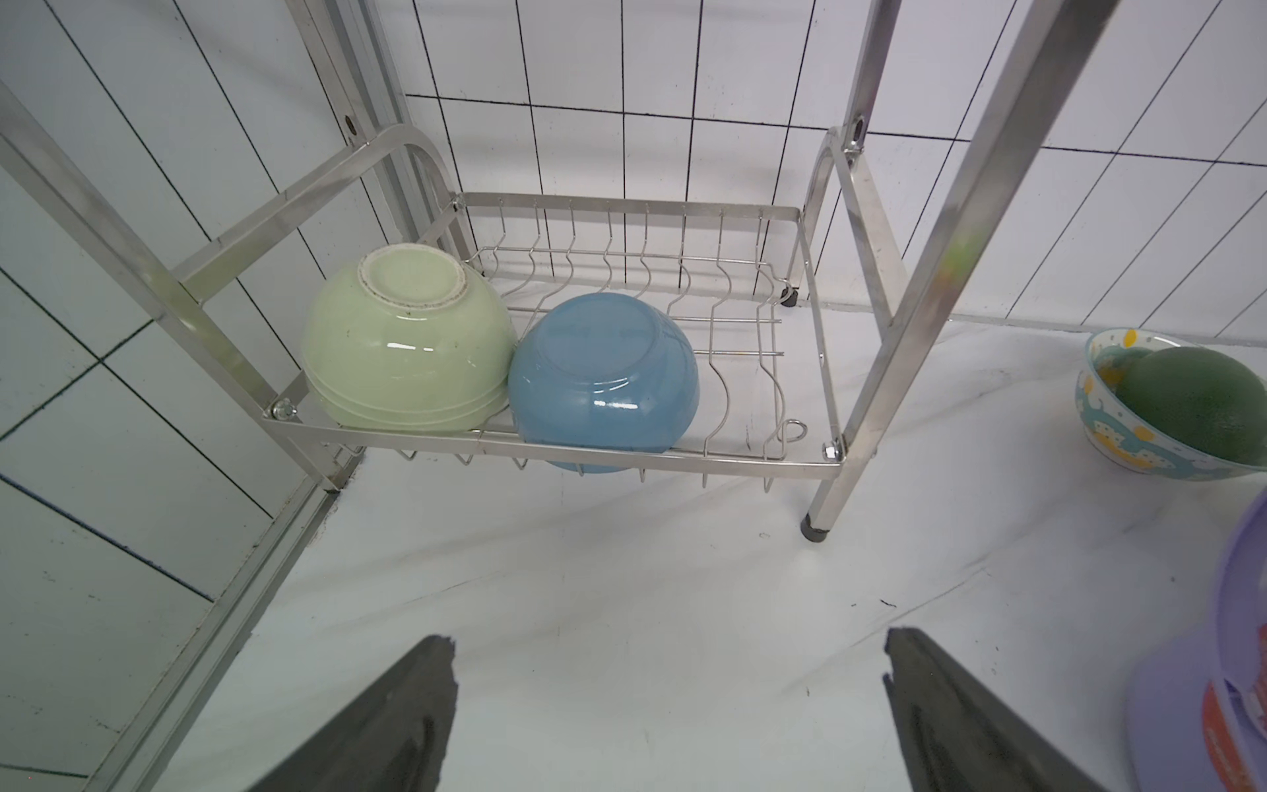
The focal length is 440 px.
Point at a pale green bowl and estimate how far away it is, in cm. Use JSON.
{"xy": [411, 334], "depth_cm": 20.6}
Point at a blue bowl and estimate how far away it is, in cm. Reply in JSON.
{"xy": [604, 375], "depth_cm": 21.5}
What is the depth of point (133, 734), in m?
0.191
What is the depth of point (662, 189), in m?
0.354
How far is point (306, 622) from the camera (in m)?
0.221
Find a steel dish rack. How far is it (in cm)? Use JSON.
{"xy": [433, 216], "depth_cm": 36.2}
